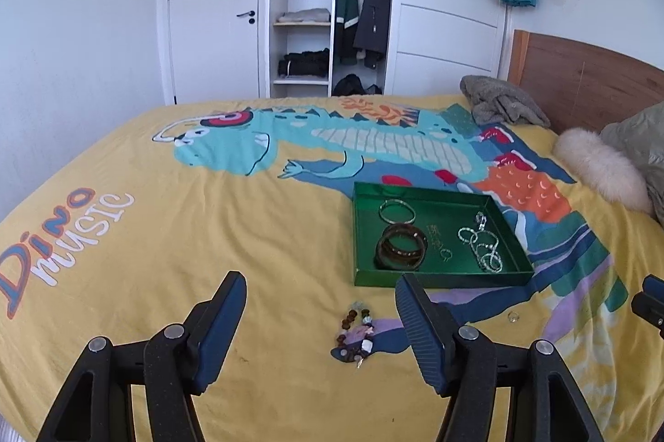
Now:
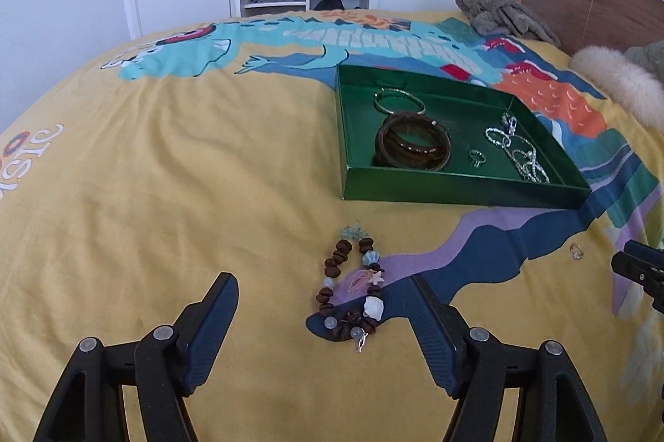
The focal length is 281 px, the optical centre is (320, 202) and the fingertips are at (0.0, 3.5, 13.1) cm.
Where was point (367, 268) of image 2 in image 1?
[364, 325]
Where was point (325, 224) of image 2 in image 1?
[343, 300]
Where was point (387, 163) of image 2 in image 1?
[382, 263]
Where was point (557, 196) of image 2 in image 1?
[505, 278]
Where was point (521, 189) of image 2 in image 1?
[474, 277]
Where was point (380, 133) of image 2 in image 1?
[379, 243]
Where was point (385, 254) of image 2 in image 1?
[376, 318]
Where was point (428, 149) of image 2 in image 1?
[411, 253]
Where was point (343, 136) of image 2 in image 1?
[355, 243]
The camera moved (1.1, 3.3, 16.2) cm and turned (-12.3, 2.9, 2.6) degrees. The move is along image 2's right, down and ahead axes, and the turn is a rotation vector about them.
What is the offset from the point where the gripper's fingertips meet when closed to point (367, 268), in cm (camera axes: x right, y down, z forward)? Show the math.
Match in image 1: (364, 325)
Lens distortion: too large to triangulate
Depth by eye ~ 18.4 cm
Right of the camera = (x - centre x) * depth / focal length = (367 - 320) * 18.4 / 281 = 3.1 cm
Down from the camera = (y - centre y) * depth / focal length = (268 - 202) * 18.4 / 281 = 4.3 cm
From the fingertips = (right, down, depth) - fingertips = (3.1, 4.3, 18.4) - (0.0, 3.5, 13.1) = (3.1, 0.8, 5.3) cm
Would the fingertips close on that exact spot? no
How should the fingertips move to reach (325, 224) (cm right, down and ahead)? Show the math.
Match in image 1: (343, 300)
Lens distortion: too large to triangulate
Depth by eye ~ 21.1 cm
Right of the camera = (x - centre x) * depth / focal length = (325 - 320) * 21.1 / 281 = 0.4 cm
Down from the camera = (y - centre y) * depth / focal length = (224 - 202) * 21.1 / 281 = 1.7 cm
From the fingertips = (right, down, depth) - fingertips = (0.4, 1.7, 21.1) - (0.0, 3.5, 13.1) = (0.4, -1.8, 8.0) cm
Would the fingertips close on that exact spot? no
